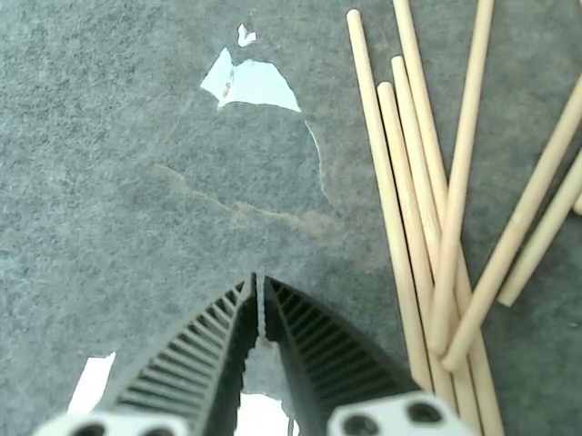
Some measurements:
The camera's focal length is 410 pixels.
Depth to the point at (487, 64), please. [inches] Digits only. 6.2
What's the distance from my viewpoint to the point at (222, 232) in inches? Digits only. 6.4
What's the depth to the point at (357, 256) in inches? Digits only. 5.9
